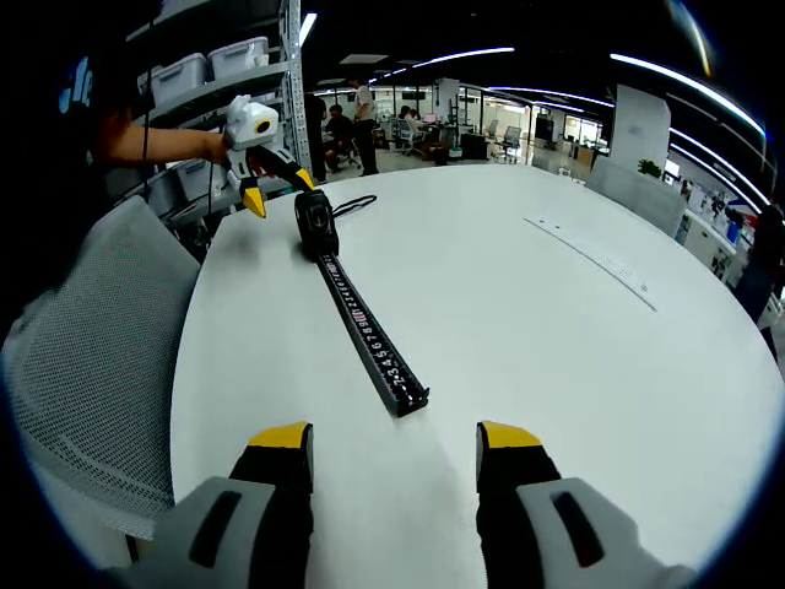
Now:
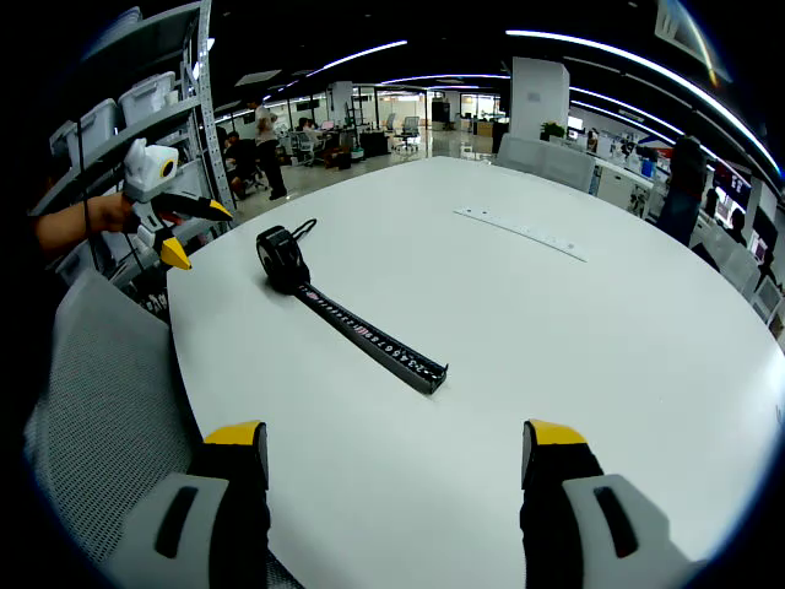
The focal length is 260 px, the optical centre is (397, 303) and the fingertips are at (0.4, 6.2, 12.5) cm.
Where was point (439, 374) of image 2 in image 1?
[416, 397]
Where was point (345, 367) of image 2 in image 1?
[329, 353]
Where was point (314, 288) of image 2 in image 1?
[337, 261]
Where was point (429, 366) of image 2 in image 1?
[410, 382]
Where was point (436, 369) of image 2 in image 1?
[415, 389]
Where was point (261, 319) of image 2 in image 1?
[276, 280]
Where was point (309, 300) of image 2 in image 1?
[327, 271]
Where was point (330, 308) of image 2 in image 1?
[342, 284]
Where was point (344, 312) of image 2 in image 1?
[352, 292]
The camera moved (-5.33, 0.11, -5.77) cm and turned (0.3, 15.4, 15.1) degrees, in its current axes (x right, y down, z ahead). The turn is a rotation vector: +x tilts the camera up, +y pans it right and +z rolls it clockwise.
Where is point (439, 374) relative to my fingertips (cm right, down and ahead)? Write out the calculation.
In image 1: (416, 397)
Lens distortion: small
Corrected for the turn = (416, 397) rotated by (-0.3, -15.4, -15.1) degrees = (371, 400)
Shift in x = 371 − 439 = -68 px
Pixels from centre = 371 − 397 = -26 px
Depth = (focal length × move right − pixels from centre × move ahead) ÷ shift = (260 × (-5.33) − (-26) × (-5.77)) ÷ (-68) = (-1385.8 − 150.02) ÷ (-68) = -1535.82 ÷ (-68) = 22.6 cm
Right of the camera ≈ 3.8 cm
Down from the camera ≈ 6.4 cm
From the fingertips = (right, down, depth) − fingertips = (3.8, 6.4, 22.6) − (0.4, 6.2, 12.5) = (3.4, 0.2, 10.1) cm
Is that point where the fingertips would close? no
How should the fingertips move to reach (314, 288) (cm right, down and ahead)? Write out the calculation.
In image 1: (337, 261)
Lens distortion: small
Corrected for the turn = (337, 261) rotated by (-0.3, -15.4, -15.1) degrees = (247, 287)
Shift in x = 247 − 314 = -67 px
Pixels from centre = 247 − 397 = -150 px
Depth = (focal length × move right − pixels from centre × move ahead) ÷ shift = (260 × (-5.33) − (-150) × (-5.77)) ÷ (-67) = (-1385.8 − 865.5) ÷ (-67) = -2251.3 ÷ (-67) = 33.6 cm
Right of the camera ≈ -11.1 cm
Down from the camera ≈ -2.0 cm
From the fingertips = (right, down, depth) − fingertips = (-11.1, -2.0, 33.6) − (0.4, 6.2, 12.5) = (-11.5, -8.2, 21.1) cm
Is that point where the fingertips would close? no
